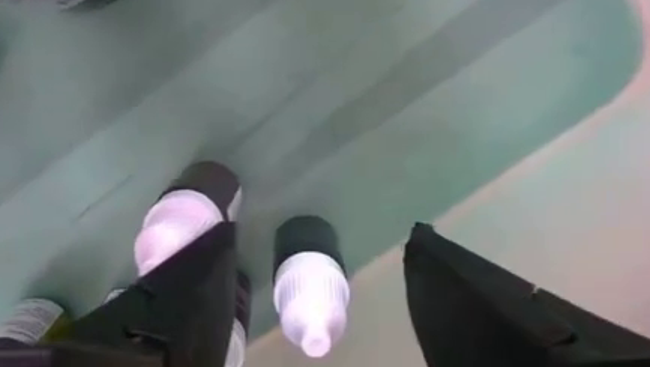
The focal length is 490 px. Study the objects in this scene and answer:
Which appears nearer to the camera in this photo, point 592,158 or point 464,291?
point 464,291

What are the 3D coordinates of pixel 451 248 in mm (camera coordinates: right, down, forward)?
(24, 12, 95)

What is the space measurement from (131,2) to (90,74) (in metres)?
0.022

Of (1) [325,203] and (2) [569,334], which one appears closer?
(2) [569,334]

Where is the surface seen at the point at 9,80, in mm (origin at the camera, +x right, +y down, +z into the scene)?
(-85, -28, 123)

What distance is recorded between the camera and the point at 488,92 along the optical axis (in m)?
0.136

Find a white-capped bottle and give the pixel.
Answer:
[311,285]

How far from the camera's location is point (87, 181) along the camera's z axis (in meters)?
0.134

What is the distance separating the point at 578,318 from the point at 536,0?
0.091 meters

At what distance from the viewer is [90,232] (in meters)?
0.139

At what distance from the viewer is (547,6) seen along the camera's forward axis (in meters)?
0.130

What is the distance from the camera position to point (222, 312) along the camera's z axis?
0.280ft

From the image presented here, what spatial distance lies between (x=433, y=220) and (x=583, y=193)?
0.147 ft

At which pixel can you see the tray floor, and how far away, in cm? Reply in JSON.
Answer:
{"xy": [403, 57], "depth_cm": 13.1}

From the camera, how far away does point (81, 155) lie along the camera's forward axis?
131 mm

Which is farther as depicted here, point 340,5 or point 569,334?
point 340,5

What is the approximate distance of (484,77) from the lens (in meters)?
0.135

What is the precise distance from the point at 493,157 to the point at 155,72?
0.097 m

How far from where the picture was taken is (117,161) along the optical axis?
0.436 ft
